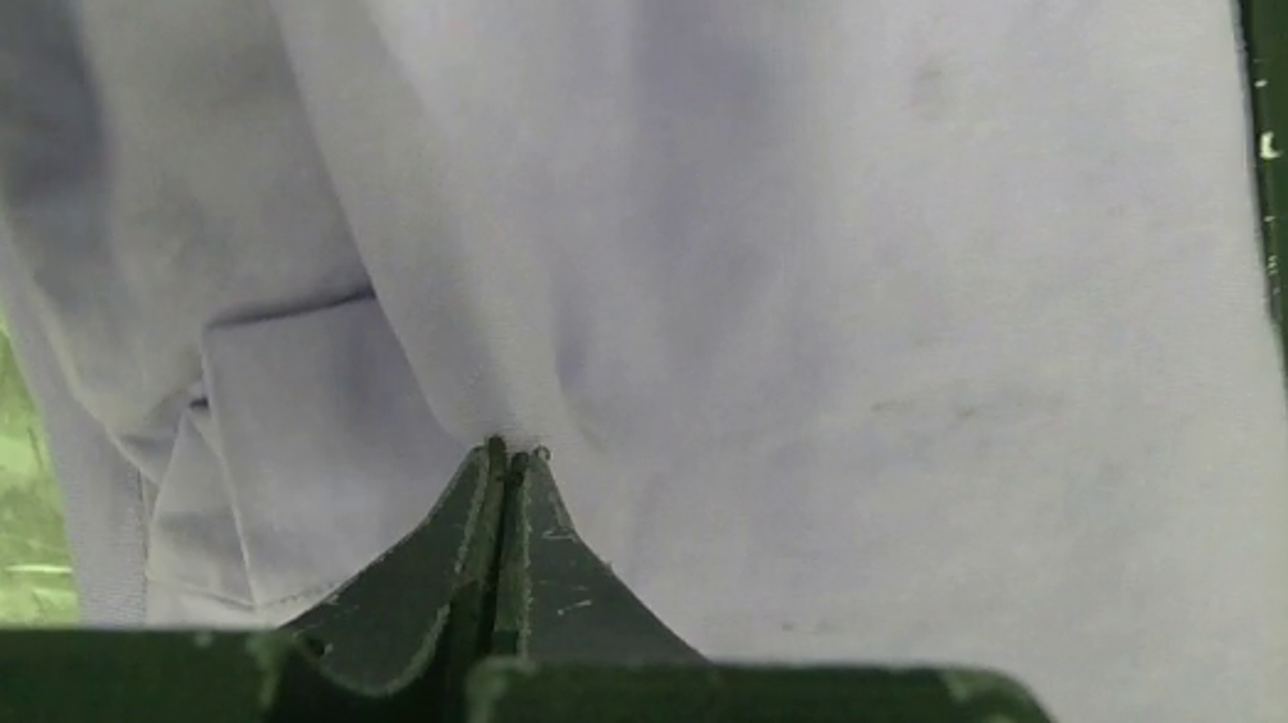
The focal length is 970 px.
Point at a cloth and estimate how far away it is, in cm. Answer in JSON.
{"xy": [748, 138], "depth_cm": 17.5}
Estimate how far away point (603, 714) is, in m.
0.032
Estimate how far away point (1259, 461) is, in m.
0.184
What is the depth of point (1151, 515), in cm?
18.6
